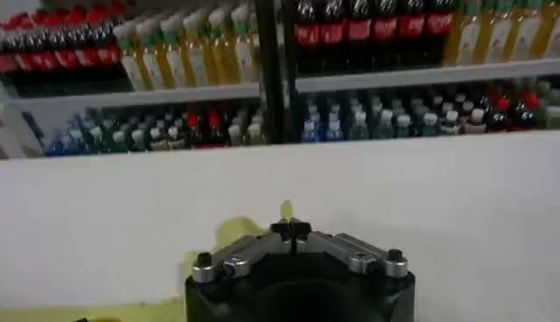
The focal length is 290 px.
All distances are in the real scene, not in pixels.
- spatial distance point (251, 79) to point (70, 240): 67.5 cm
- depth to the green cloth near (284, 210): 30.3 cm
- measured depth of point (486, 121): 86.6 cm
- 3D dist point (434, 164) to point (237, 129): 71.4 cm
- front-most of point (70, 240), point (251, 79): Point (70, 240)
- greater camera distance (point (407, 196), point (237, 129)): Point (237, 129)
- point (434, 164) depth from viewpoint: 34.2 cm
